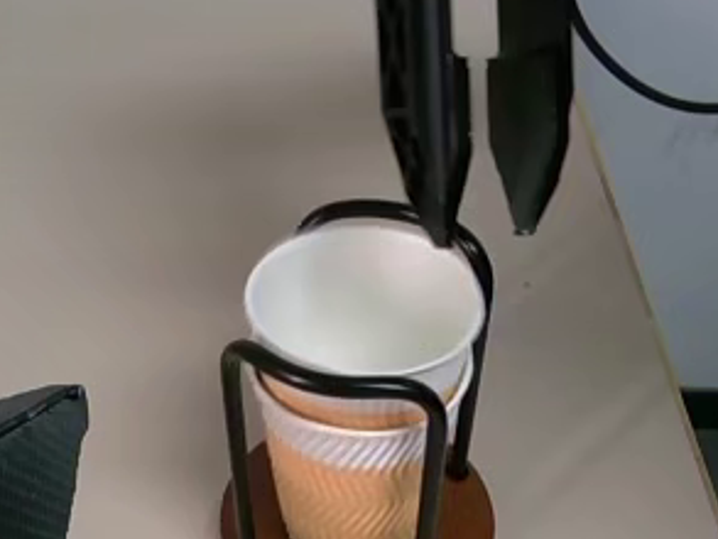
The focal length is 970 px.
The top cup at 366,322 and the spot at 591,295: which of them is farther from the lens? The spot at 591,295, I'd say.
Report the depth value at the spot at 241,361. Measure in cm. The camera is 28.0 centimetres from the spot at 241,361.
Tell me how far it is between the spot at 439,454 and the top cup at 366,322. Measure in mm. Looks like 52 millimetres.
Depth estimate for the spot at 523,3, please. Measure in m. Looks like 0.283 metres.
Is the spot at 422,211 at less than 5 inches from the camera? no
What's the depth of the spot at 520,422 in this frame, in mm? I'd estimate 403 millimetres.
